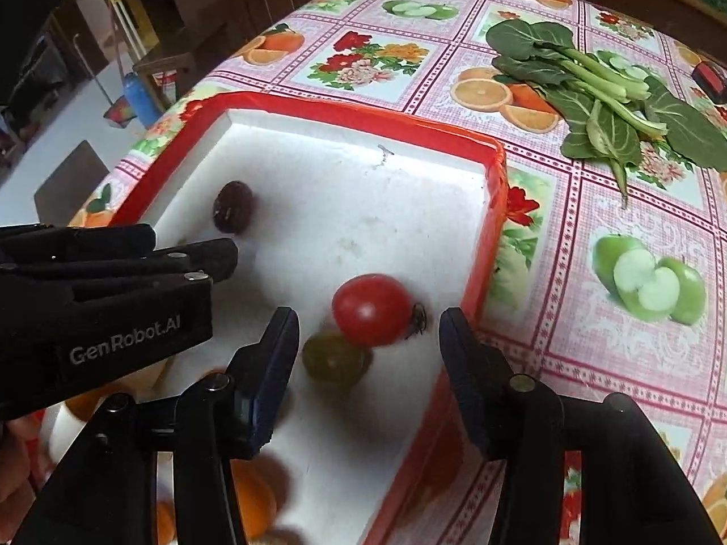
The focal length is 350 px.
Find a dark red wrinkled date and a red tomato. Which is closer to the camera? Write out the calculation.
Dark red wrinkled date: pixel (233, 207), depth ≈ 18.1 cm
Red tomato: pixel (375, 312), depth ≈ 13.0 cm
Compare the depths: 13.0 < 18.1
Answer: red tomato
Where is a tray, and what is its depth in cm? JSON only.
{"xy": [356, 189], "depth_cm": 19.7}
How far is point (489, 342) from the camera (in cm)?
14.4
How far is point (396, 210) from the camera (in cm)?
18.6
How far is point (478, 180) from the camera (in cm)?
18.9
